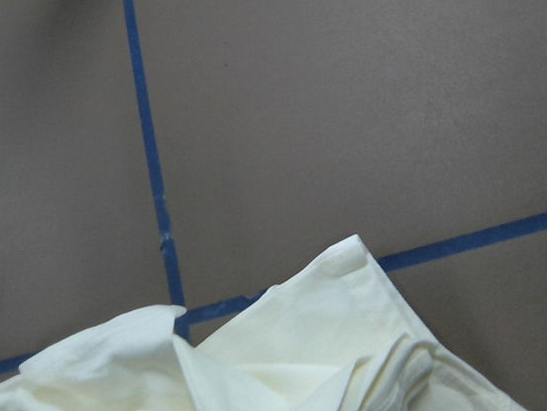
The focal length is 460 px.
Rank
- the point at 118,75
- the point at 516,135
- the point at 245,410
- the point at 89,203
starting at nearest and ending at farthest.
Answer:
the point at 245,410, the point at 516,135, the point at 89,203, the point at 118,75

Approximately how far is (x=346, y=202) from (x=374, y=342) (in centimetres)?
9.0

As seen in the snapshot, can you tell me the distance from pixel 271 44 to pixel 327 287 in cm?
19.5

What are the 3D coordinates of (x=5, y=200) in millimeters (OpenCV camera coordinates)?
(-221, -5, 372)

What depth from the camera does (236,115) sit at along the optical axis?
1.135ft

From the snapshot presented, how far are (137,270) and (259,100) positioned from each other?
0.153m

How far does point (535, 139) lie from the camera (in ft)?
0.944

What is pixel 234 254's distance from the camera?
31.0 centimetres

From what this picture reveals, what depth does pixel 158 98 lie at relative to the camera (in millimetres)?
369

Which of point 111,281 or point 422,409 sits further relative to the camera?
point 111,281

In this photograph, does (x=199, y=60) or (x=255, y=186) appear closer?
(x=255, y=186)

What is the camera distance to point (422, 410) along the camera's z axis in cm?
25.0

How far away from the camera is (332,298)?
0.282m

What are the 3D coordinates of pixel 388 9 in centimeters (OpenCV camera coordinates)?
(8.6, -14.6, 34.3)

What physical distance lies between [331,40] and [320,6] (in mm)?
34

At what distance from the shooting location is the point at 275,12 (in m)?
0.367

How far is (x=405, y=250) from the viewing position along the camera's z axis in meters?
0.285

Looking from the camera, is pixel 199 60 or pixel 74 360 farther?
pixel 199 60

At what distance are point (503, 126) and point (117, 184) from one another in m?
0.275

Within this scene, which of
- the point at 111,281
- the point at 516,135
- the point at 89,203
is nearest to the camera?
the point at 516,135

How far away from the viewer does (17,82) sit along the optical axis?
41.2cm

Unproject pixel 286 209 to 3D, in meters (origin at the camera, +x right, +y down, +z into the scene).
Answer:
(0.009, 0.003, 0.312)

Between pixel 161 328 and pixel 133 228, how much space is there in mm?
89
